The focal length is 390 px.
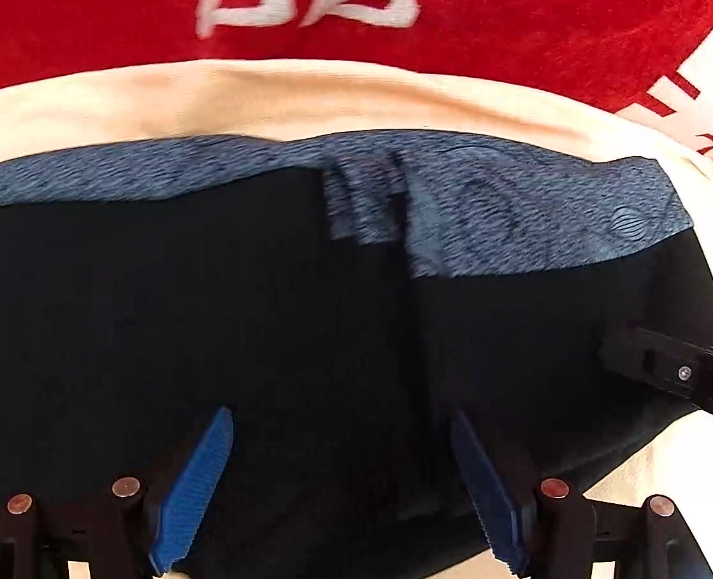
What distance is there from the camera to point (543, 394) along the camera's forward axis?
0.466ft

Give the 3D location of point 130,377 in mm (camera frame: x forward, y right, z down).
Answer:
(137, -91, 35)

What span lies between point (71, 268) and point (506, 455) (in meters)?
0.189

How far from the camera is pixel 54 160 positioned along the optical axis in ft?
0.518

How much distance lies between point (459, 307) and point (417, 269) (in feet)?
0.078

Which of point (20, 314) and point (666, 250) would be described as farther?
point (666, 250)

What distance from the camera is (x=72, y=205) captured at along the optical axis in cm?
15.8

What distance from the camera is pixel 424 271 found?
0.163m

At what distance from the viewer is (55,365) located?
134 mm

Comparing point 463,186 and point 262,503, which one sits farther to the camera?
point 463,186

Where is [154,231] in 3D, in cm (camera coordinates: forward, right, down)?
(15.9, -9.1, -2.7)

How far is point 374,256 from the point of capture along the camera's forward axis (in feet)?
0.543

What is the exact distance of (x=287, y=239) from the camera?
16.4cm

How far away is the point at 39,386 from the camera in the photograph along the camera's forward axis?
12.9cm

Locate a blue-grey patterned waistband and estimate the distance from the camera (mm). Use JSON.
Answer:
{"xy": [497, 209], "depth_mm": 173}

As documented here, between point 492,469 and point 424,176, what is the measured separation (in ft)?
0.428

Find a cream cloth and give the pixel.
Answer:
(274,95)

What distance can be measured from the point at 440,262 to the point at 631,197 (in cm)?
14.5
